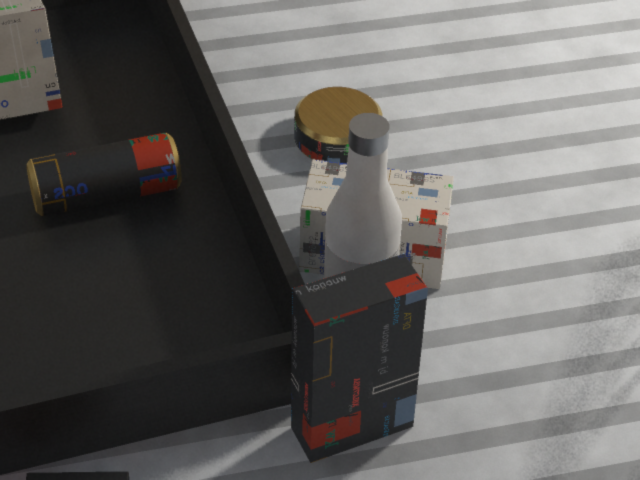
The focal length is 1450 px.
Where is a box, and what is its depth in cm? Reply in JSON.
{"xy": [356, 356], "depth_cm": 107.0}
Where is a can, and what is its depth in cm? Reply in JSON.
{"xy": [104, 174], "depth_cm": 130.4}
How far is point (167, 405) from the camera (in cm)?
113.2
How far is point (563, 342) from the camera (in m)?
1.235
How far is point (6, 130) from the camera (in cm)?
141.1
